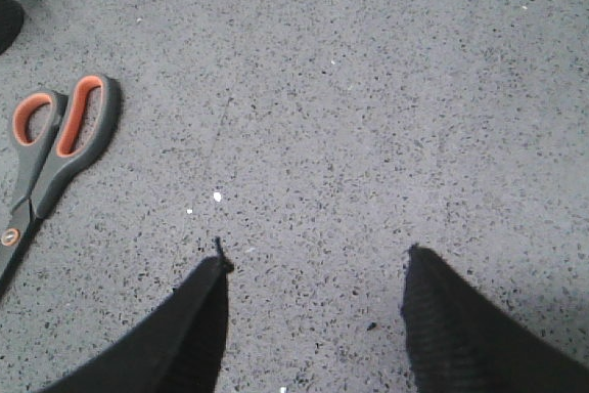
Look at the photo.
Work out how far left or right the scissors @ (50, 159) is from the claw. 16.6 cm to the left
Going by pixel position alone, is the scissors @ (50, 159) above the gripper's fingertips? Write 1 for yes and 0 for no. 1
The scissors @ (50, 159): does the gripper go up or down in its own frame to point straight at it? down
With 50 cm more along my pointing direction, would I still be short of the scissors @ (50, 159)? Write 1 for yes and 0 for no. 0
